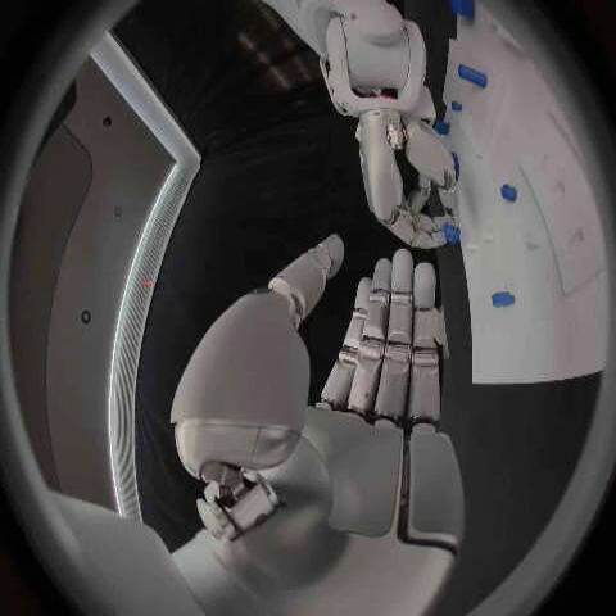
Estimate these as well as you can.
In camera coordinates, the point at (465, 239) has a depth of 22.1 cm.
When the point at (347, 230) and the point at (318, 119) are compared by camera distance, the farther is the point at (318, 119).
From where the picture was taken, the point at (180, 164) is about 113.9 cm away.
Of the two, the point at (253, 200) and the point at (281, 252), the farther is the point at (253, 200).
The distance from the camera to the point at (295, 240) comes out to 75.2 cm.
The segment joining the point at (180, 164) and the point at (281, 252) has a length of 145.1 cm.
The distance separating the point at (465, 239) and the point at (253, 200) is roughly 98.9 cm.
